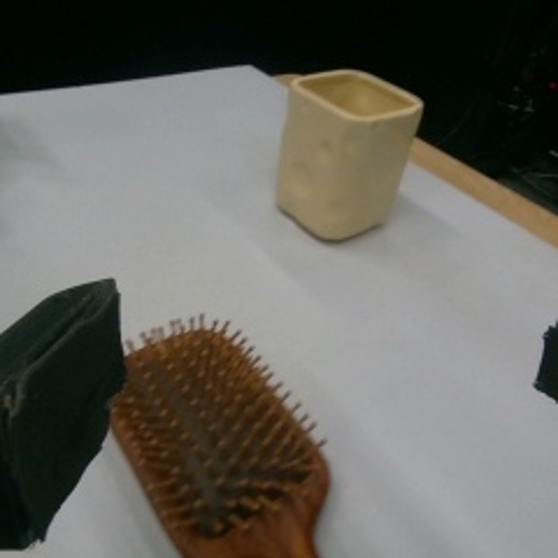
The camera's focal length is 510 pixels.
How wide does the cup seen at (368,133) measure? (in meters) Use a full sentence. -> To fit around the cup seen at (368,133), the fingers should spread 0.099 m.
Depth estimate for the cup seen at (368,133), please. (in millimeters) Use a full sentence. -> The estimated depth of the cup seen at (368,133) from the camera is 353 mm.
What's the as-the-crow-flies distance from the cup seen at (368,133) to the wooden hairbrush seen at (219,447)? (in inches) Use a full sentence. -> The distance from the cup seen at (368,133) to the wooden hairbrush seen at (219,447) is 9.2 in.
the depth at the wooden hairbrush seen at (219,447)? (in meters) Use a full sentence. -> In camera coordinates, the wooden hairbrush seen at (219,447) has a depth of 0.233 m.
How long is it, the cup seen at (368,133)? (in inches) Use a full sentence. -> End to end, the cup seen at (368,133) spans about 5.5 in.
